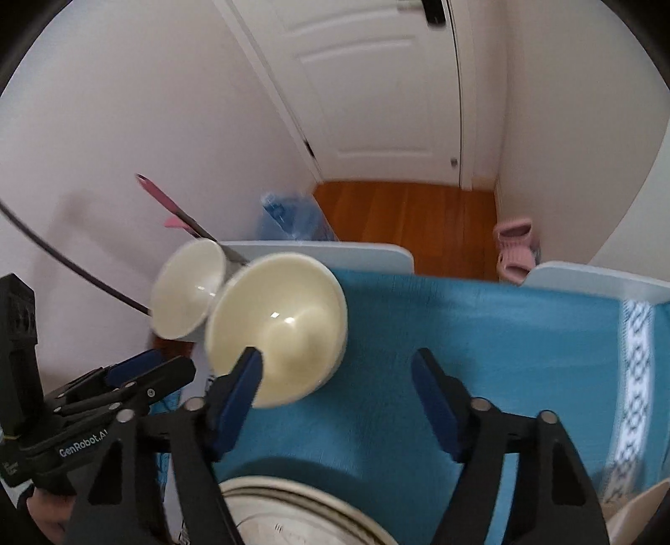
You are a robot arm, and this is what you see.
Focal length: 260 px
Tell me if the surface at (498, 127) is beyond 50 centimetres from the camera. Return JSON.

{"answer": true}

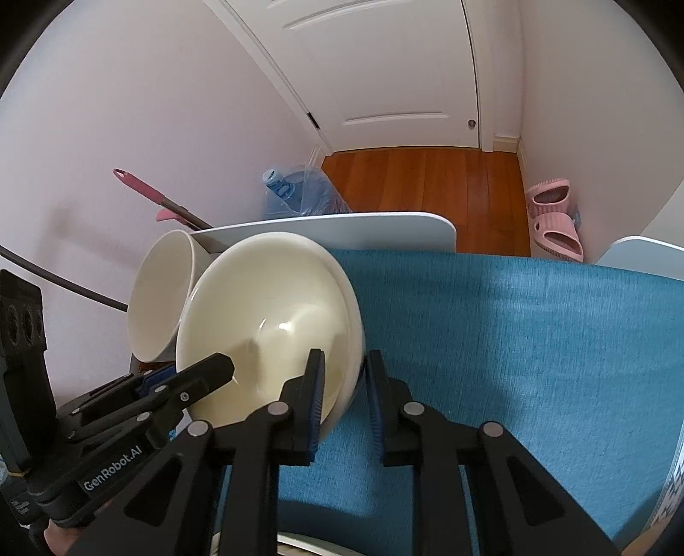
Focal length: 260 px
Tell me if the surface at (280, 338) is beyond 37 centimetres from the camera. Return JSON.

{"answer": false}

